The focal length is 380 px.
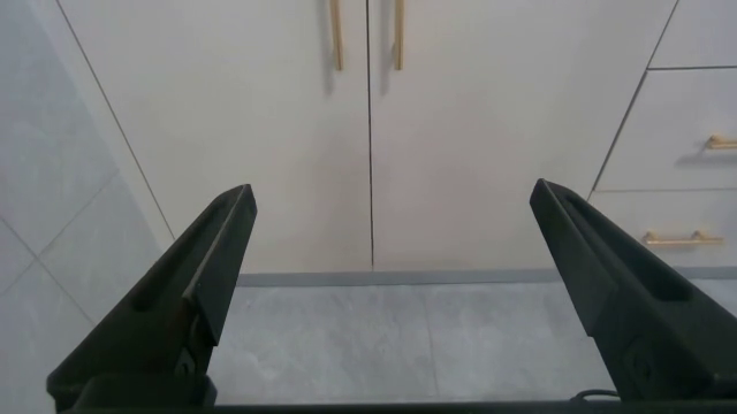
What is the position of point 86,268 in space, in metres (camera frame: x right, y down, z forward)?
(-0.439, 0.078, 0.579)

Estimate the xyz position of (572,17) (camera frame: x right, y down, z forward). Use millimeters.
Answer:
(278, -273, 499)

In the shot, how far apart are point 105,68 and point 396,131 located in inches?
17.41

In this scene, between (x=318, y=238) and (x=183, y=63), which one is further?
(x=318, y=238)

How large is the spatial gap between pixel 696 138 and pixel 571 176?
0.700 ft

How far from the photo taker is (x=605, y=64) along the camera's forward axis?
540 millimetres

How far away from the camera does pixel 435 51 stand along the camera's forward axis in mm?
527

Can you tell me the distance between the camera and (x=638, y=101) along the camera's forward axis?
58.3 centimetres

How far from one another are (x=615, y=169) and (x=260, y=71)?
0.627 m

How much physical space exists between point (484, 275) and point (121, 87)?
82.3 centimetres

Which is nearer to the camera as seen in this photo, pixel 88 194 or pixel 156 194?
pixel 88 194

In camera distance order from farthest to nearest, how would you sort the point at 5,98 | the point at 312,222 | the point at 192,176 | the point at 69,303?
the point at 312,222 → the point at 192,176 → the point at 69,303 → the point at 5,98

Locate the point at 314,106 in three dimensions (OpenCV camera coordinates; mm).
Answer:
(-82, -173, 580)

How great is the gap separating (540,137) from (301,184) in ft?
1.366

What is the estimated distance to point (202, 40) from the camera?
1.684 ft

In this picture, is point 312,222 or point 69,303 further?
point 312,222

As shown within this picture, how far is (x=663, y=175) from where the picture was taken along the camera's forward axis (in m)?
0.683

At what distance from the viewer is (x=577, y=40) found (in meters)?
0.519

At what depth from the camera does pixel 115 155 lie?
0.627 meters

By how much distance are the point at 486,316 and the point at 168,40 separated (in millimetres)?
804

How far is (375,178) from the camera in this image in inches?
26.48

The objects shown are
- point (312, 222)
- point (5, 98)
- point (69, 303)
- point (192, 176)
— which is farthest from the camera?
point (312, 222)

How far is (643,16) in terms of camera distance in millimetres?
500
